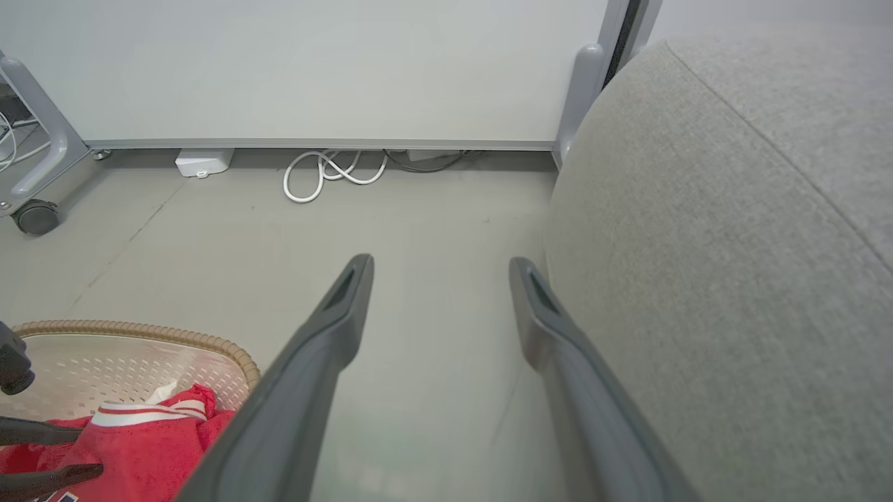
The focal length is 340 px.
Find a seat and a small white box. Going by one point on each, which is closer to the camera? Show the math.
Seat: pixel (732, 278), depth ≈ 13.2 cm
Small white box: pixel (201, 162), depth ≈ 67.6 cm
Comparison: 13.2 < 67.6
Answer: seat
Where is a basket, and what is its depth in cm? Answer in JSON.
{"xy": [139, 332], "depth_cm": 28.1}
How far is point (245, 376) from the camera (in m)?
0.261
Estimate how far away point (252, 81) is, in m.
0.555
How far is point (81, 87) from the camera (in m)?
0.563
